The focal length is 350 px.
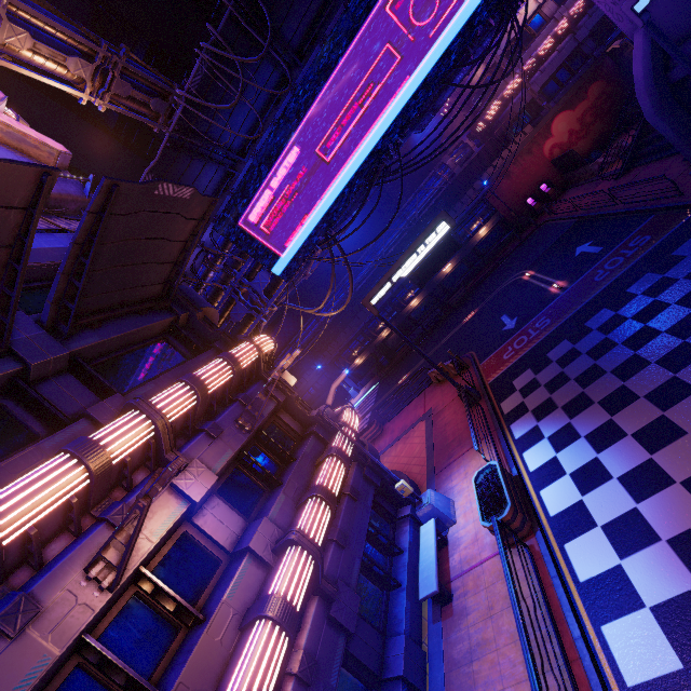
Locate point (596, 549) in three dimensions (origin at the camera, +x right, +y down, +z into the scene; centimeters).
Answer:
(547, 443, 752)

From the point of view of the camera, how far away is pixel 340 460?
11.0 meters

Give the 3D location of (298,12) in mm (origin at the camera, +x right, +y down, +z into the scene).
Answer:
(-1660, -11772, 12211)

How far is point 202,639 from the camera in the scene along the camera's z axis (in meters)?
6.17

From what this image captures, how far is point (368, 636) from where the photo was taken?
8758 mm

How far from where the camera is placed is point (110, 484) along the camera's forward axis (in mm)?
6922

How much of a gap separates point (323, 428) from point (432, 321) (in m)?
26.3

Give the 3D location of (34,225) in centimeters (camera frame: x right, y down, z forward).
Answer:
(-555, -214, 615)

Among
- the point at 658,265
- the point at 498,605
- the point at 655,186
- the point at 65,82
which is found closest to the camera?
the point at 498,605

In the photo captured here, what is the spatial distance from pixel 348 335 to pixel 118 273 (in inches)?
1310

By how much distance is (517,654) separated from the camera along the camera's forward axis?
7.09 meters

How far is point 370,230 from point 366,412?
33.9 meters

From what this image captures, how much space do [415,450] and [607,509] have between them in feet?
34.4

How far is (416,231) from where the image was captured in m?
36.8

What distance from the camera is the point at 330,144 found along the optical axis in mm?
14859

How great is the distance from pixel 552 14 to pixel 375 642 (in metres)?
45.2

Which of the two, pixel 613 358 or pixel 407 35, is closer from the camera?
pixel 613 358

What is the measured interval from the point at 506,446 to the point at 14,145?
62.4 feet

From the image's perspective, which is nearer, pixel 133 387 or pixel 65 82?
pixel 133 387

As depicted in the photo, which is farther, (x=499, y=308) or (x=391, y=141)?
(x=499, y=308)

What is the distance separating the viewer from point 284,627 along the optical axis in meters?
6.32

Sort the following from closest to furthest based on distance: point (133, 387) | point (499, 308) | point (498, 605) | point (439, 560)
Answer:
point (498, 605), point (133, 387), point (439, 560), point (499, 308)

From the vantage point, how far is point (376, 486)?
41.4 ft
